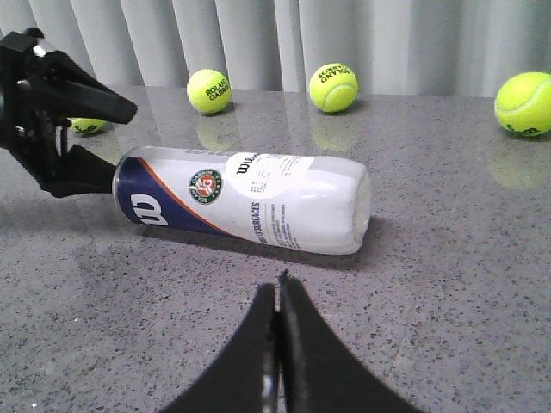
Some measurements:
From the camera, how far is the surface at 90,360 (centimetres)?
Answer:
27.3 centimetres
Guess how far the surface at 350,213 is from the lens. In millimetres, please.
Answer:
287 millimetres
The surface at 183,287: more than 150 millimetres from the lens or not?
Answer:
yes
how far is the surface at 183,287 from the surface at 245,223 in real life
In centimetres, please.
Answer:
6.9 centimetres
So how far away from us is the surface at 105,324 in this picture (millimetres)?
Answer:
298 millimetres
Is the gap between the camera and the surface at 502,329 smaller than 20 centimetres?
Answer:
no
